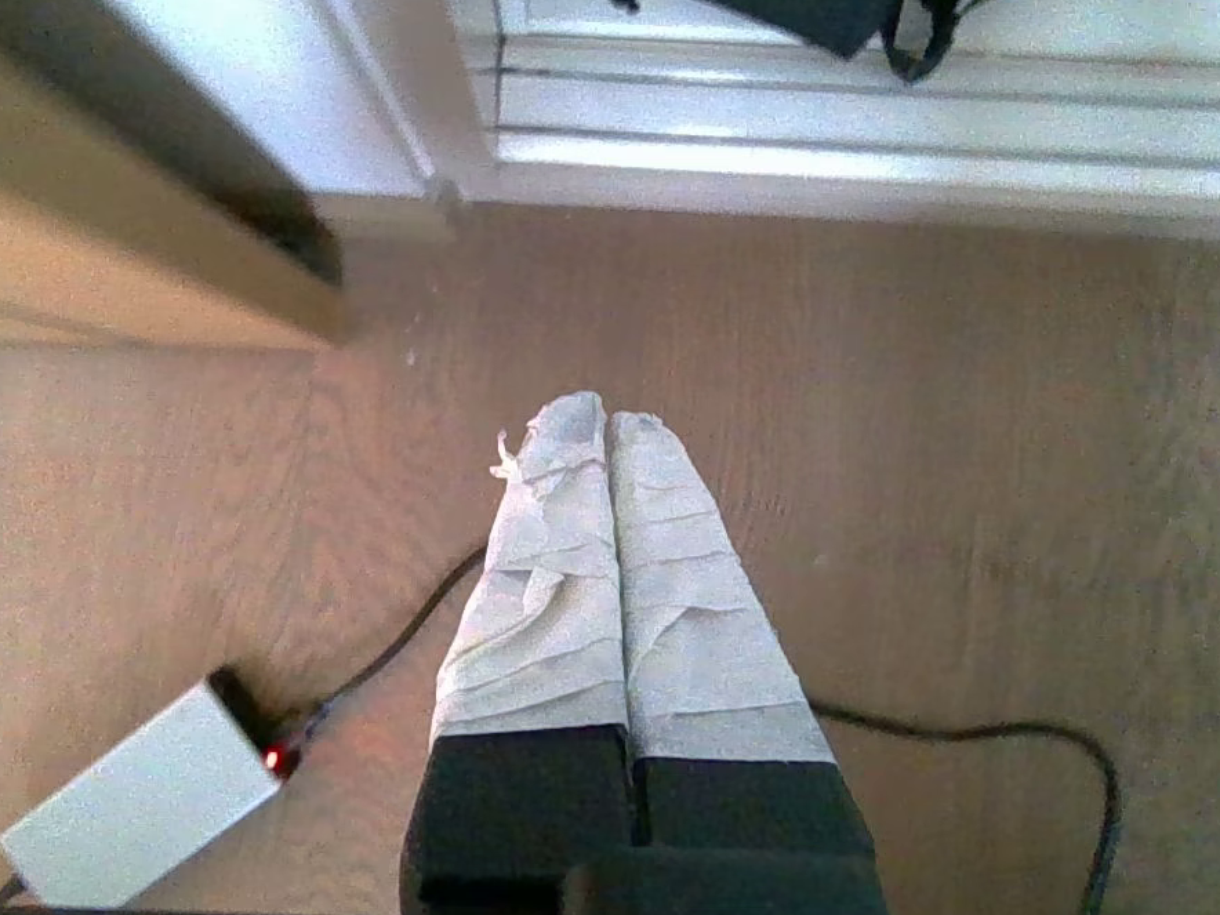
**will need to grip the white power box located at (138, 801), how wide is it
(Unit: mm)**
102 mm

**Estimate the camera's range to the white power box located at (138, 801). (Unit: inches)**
27 in

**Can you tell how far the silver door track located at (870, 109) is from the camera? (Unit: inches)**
25 in

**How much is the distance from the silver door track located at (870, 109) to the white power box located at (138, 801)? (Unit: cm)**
74 cm

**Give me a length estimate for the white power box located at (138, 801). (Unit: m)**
0.22 m

